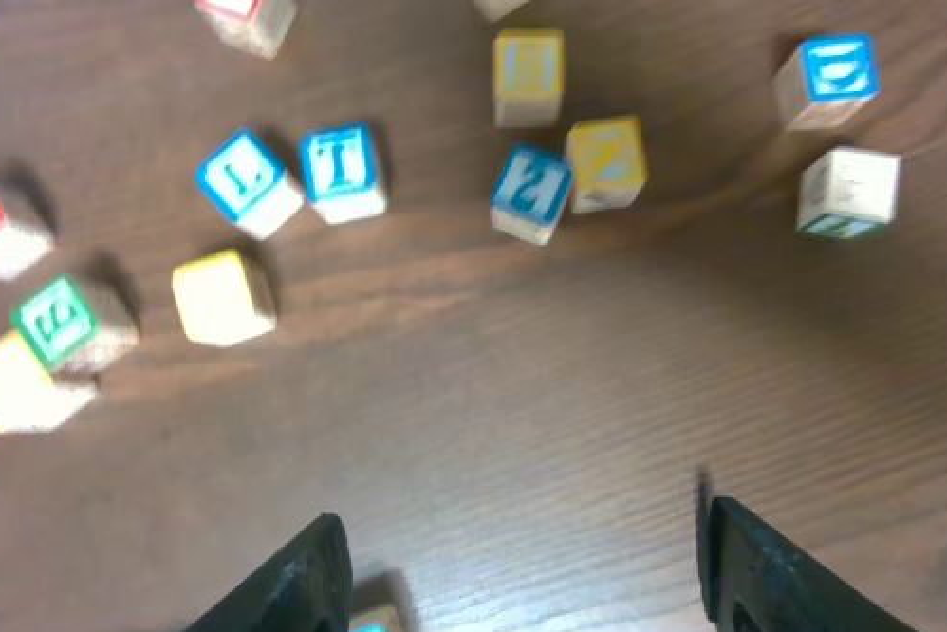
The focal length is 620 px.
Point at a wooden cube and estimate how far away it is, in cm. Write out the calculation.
Pixel: (530, 50)
Opposite edges: (494, 78), (562, 78)
Size in pixels = 562 - 494 = 68 px
True size: about 3.1 cm
Depth = focal length * true size / size in pixels = 620 * 3.1 / 68 = 28.3 cm
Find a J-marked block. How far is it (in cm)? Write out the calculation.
Pixel: (851, 181)
Opposite edges: (844, 237), (853, 148)
Size in pixels = sqrt((853 - 844)^2 + (237 - 148)^2) = 89 px
True size: about 4.0 cm
Depth = focal length * true size / size in pixels = 620 * 4.0 / 89 = 27.9 cm
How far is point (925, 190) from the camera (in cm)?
30.4
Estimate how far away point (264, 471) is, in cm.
28.6
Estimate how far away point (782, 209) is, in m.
0.303
